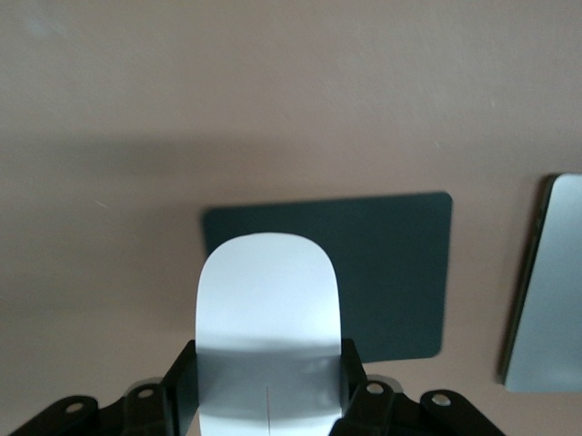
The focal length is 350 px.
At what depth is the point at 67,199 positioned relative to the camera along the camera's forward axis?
0.905 feet

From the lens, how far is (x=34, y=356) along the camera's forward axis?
0.320 meters

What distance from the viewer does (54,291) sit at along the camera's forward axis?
300 millimetres

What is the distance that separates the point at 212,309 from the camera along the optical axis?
14.2 centimetres

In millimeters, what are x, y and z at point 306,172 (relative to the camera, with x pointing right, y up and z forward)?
(9, 39, 274)

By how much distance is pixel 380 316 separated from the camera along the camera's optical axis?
317mm

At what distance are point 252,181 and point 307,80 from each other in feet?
0.279

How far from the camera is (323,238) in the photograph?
292mm

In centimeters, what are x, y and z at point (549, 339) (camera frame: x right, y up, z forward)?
(23.9, -11.0, 32.6)

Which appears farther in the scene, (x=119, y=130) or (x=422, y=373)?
(x=422, y=373)

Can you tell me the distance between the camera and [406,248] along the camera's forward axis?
29.7 centimetres

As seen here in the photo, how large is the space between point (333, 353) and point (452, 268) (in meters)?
0.206

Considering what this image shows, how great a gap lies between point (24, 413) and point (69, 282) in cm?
15.5

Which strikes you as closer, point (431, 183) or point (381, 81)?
point (381, 81)

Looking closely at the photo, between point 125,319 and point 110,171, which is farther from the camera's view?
point 125,319

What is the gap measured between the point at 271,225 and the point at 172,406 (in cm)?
18.0

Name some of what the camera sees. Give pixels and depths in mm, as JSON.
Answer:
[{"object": "mouse", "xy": [267, 337], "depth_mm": 139}]

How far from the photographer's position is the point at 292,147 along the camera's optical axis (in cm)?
26.8
